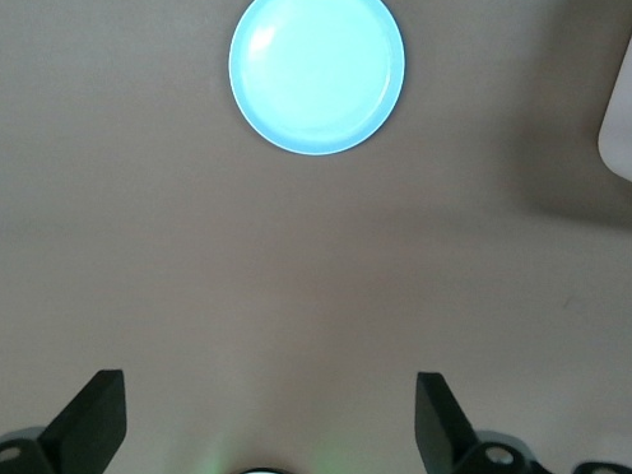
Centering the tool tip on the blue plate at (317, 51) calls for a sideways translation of 28 millimeters right.
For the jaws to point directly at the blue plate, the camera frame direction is up.
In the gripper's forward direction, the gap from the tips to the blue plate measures 385 millimeters.
